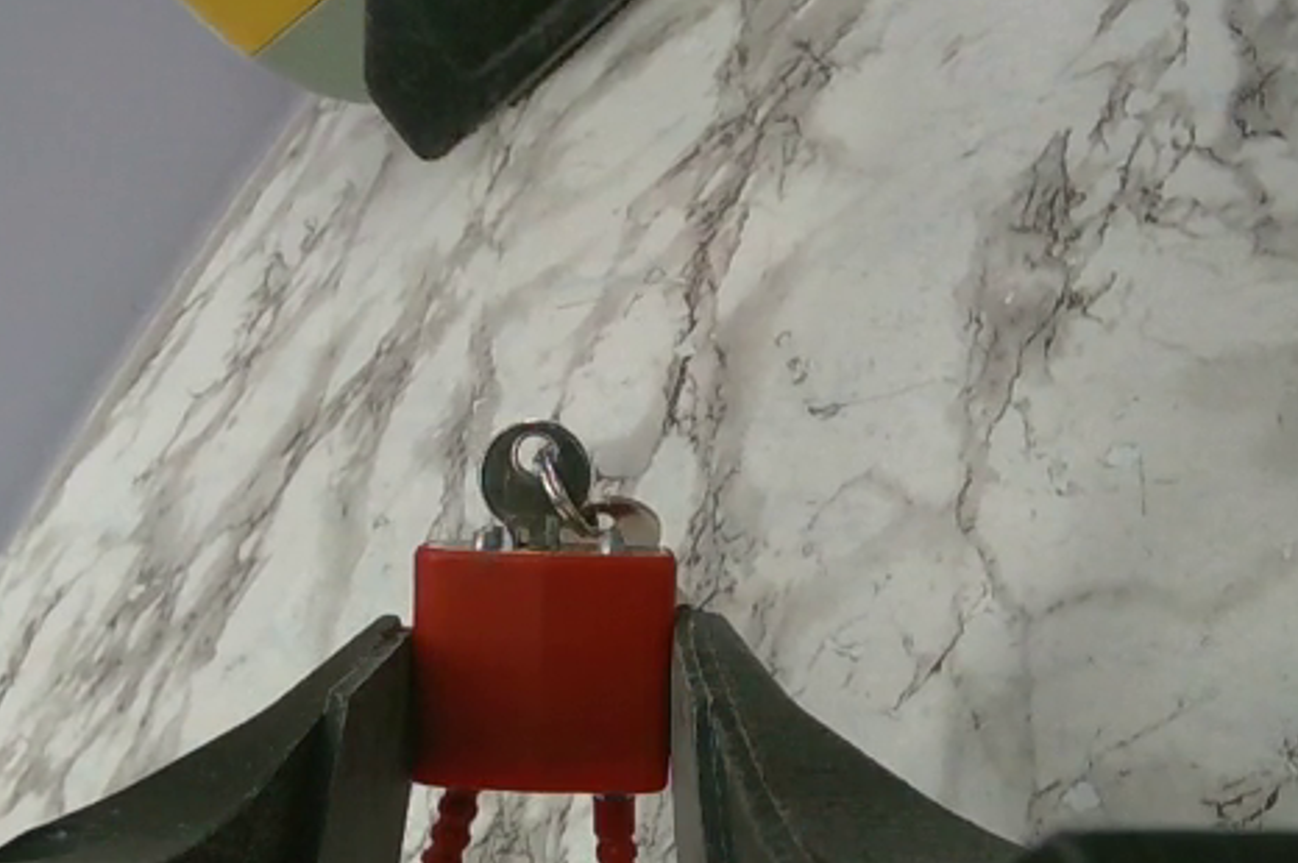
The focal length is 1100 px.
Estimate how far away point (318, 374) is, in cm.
50.0
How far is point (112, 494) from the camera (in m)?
0.56
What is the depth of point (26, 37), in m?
0.60
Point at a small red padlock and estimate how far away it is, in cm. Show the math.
Pixel: (544, 622)
Edge pixels: (535, 792), (553, 427)
Apparent span = √((553 - 535)² + (792 - 427)²) = 365 px
True span ≈ 4.9 cm
Distance = focal length × true span / apparent span = 1100 × 4.9 / 365 = 14.8 cm
